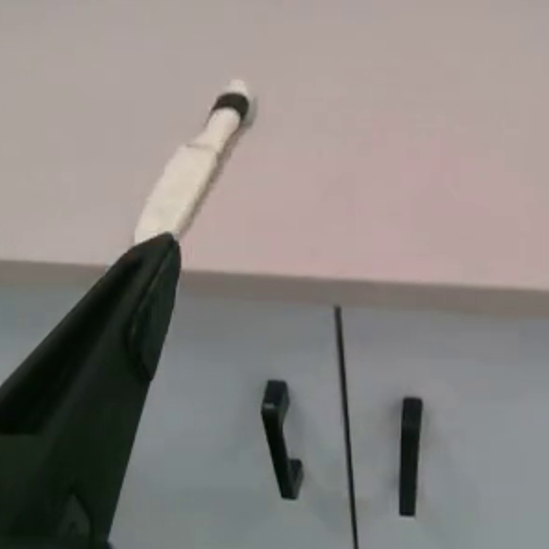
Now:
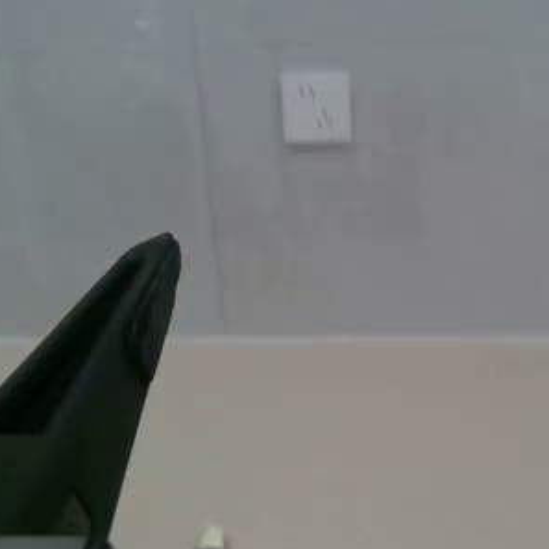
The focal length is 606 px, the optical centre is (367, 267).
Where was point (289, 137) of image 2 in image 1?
out of view
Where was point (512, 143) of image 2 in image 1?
out of view
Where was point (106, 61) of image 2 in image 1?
out of view
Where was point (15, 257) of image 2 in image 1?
out of view
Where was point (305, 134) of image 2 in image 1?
out of view
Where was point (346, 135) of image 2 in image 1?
out of view
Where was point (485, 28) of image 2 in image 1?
out of view
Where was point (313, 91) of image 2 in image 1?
out of view
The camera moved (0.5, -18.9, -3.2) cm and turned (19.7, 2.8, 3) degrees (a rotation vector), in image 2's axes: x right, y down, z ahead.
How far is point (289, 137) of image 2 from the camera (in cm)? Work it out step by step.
Match in image 1: out of view, so can't triangulate
Depth ≈ 74.1 cm
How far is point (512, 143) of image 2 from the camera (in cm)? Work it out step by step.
Match in image 1: out of view, so can't triangulate
Depth ≈ 72.2 cm
